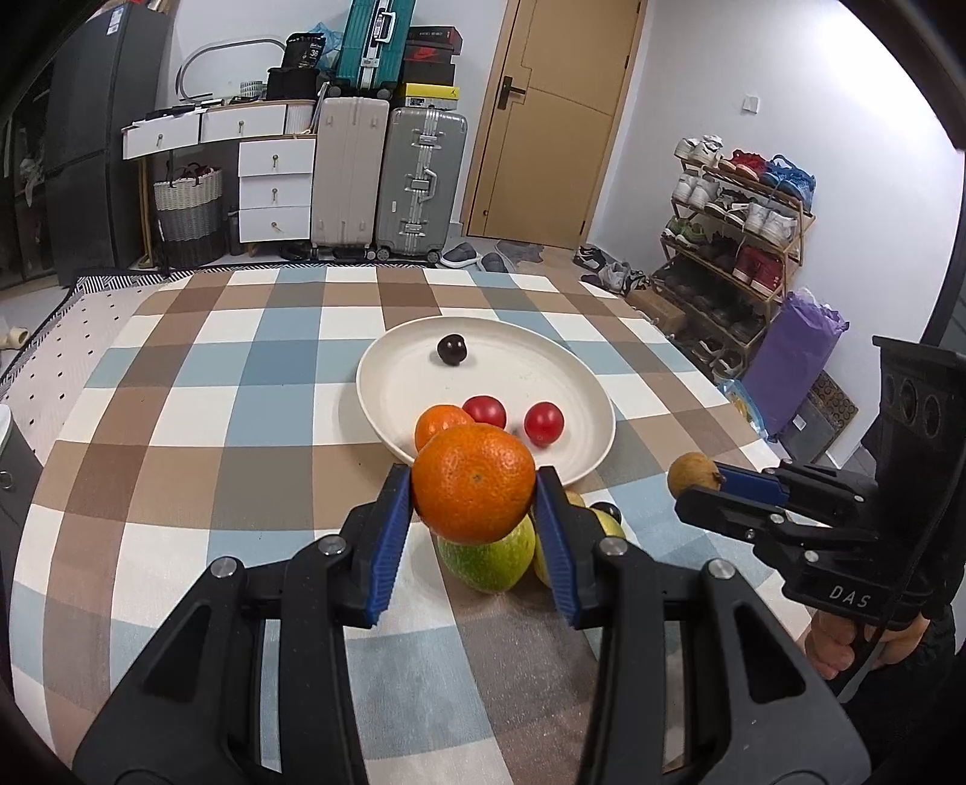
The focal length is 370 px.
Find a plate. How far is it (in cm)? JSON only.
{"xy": [511, 363], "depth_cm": 39.2}
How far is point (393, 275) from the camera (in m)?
0.533
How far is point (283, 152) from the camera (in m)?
1.352
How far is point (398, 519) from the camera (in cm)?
9.2
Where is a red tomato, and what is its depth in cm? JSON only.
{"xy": [544, 421], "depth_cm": 29.2}
